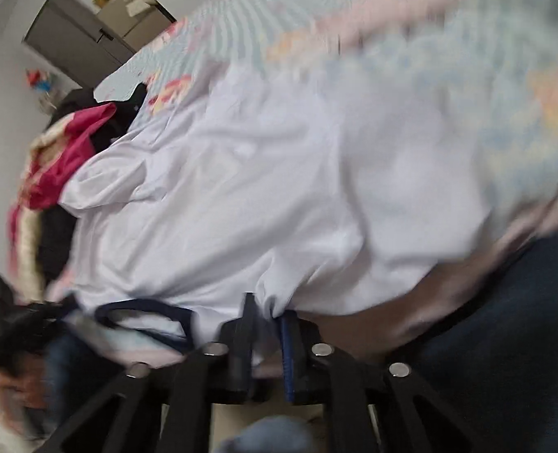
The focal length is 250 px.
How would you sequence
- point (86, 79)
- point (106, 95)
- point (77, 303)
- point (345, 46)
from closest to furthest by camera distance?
1. point (345, 46)
2. point (77, 303)
3. point (106, 95)
4. point (86, 79)

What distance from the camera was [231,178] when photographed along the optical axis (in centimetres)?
17.7

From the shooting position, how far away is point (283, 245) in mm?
136

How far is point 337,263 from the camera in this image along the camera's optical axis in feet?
0.376

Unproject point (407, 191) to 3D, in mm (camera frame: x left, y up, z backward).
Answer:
(-62, 17, -110)

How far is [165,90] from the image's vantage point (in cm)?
40.5

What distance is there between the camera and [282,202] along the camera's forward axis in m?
0.137

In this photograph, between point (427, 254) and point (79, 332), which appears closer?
point (427, 254)

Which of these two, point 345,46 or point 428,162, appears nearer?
point 428,162

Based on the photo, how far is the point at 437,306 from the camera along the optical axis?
0.118m

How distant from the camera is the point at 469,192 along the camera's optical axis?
94mm

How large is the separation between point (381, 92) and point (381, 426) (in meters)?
0.162

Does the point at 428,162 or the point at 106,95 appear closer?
the point at 428,162

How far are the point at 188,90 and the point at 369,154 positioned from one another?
29.1 cm

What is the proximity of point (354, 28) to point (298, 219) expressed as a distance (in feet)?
0.698

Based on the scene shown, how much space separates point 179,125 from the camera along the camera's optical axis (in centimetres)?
27.2

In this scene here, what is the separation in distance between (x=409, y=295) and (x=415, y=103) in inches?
4.23

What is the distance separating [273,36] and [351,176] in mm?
290

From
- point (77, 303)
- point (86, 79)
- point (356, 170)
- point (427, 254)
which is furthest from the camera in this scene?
point (86, 79)

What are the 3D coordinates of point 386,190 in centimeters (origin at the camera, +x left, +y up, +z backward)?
(-5.3, 1.8, -11.6)

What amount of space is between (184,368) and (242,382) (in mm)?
19

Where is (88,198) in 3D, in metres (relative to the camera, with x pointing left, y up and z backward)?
(0.256, 0.041, -0.270)

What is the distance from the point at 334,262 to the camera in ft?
0.377
